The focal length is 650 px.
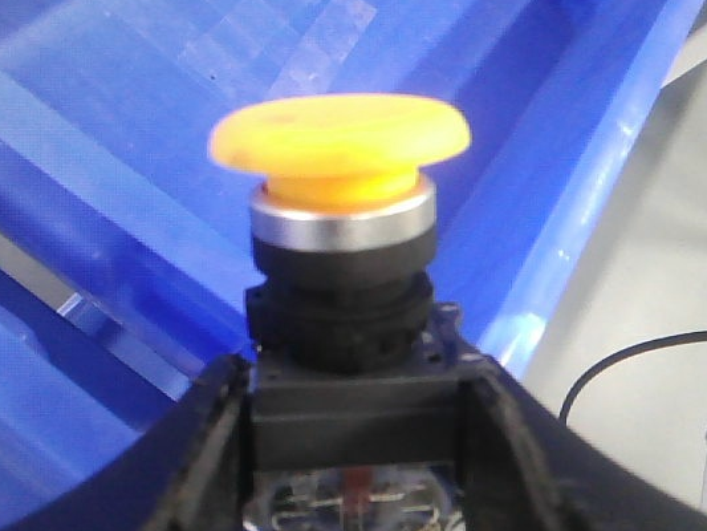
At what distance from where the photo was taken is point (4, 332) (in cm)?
15.5

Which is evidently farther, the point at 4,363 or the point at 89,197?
the point at 89,197

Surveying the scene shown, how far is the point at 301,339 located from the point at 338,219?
0.021m

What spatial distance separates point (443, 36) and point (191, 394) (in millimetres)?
428

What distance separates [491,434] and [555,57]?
1.527 ft

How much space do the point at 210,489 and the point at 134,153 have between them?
1.024 ft

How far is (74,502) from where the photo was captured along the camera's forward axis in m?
0.072

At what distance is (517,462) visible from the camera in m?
0.083

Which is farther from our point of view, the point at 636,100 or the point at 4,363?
the point at 636,100

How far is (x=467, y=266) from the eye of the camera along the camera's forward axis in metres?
0.279

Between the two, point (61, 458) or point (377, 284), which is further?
point (61, 458)

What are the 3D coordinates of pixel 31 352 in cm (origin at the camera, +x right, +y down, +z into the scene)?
(-7.6, 2.0, 15.5)

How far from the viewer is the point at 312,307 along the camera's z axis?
0.334 ft

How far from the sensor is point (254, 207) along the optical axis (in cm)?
9.9

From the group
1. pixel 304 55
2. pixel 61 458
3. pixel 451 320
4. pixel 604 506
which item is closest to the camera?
pixel 604 506

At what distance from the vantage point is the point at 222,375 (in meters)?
0.108

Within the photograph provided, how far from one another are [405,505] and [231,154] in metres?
0.062

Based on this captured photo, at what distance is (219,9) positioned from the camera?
0.425 meters

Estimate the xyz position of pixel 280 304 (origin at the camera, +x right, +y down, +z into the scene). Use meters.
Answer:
(-0.012, 0.006, 0.104)

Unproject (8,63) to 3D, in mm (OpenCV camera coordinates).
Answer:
(-193, -113, 363)

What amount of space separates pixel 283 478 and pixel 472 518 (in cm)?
3.0

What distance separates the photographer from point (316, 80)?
425 mm

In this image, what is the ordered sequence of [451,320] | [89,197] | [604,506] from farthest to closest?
[89,197] > [451,320] > [604,506]
